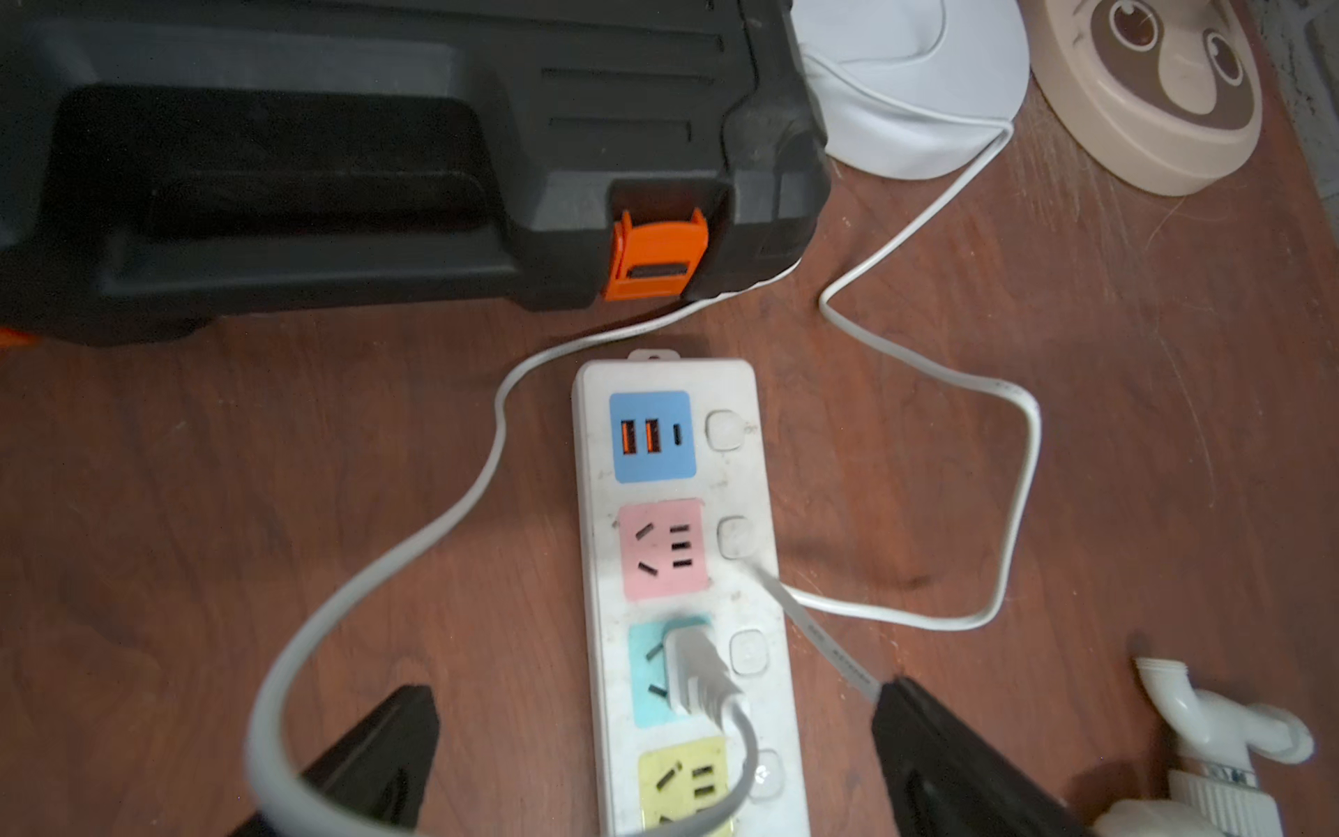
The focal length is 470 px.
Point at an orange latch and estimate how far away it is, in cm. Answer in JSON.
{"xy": [657, 251], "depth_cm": 17.1}
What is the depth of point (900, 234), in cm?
24.4
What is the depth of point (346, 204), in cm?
16.8
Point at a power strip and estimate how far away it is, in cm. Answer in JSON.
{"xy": [671, 466], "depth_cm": 18.9}
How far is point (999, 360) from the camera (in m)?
0.27
